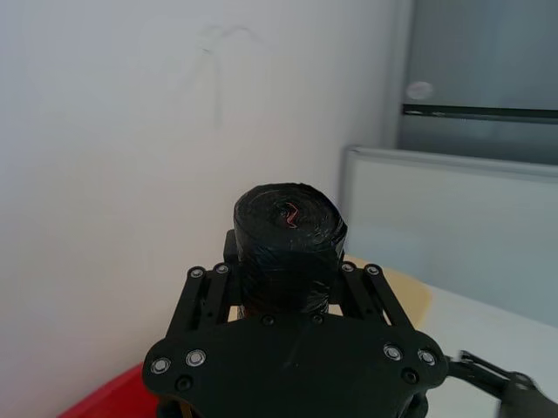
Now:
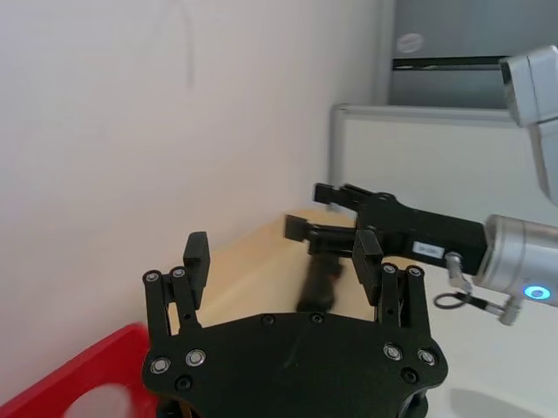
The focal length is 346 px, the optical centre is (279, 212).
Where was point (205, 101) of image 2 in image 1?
[228, 143]
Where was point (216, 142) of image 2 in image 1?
[236, 181]
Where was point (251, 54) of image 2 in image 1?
[273, 99]
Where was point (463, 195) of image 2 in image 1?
[469, 239]
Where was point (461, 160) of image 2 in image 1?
[468, 206]
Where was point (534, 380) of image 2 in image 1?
out of view
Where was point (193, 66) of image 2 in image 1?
[221, 111]
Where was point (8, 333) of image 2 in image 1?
[30, 363]
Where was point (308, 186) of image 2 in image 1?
hidden
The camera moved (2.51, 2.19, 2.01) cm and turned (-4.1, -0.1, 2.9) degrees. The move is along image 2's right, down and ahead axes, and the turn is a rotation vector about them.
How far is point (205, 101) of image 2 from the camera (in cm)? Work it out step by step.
Match in image 1: (228, 143)
Lens distortion: small
With the camera's turn undone = (228, 143) rotated by (4.1, 0.1, -2.9) degrees = (224, 120)
Shift in x = 224 - 205 = 19 px
Pixels from centre = 224 - 279 = -55 px
Depth = (focal length · move right - pixels from centre · move ahead) / shift = (346 · 2.51 - (-55) · 2.01) / 19 = (868.46 - (-110.55)) / 19 = 979.01 / 19 = 51.5 cm
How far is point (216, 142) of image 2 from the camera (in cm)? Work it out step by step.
Match in image 1: (236, 181)
Lens distortion: small
With the camera's turn undone = (236, 181) rotated by (4.1, 0.1, -2.9) degrees = (234, 158)
Shift in x = 234 - 216 = 18 px
Pixels from centre = 234 - 279 = -45 px
Depth = (focal length · move right - pixels from centre · move ahead) / shift = (346 · 2.51 - (-45) · 2.01) / 18 = (868.46 - (-90.45)) / 18 = 958.91 / 18 = 53.3 cm
